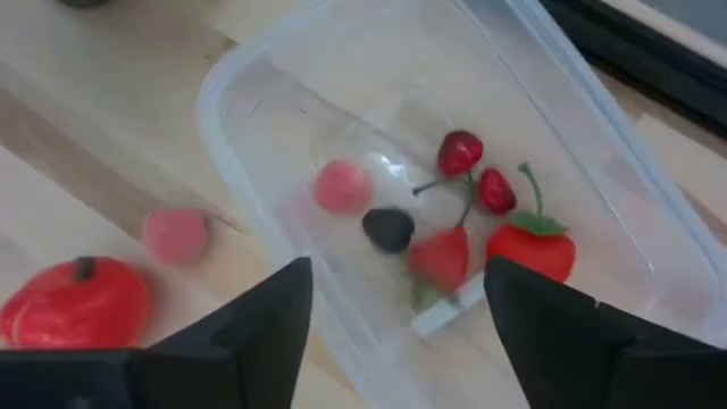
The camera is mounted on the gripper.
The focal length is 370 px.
If the robot picked up the red fruit at (78,300), it would carry it to the pink ball at (342,184) by moving it to the right in the frame.
If the strawberry at (442,260) were picked up and set down at the red fruit at (78,300), it would have traveled across the image to the left.
Toward the pink ball at (342,184), the strawberry at (442,260) must move in the image in this vertical direction: up.
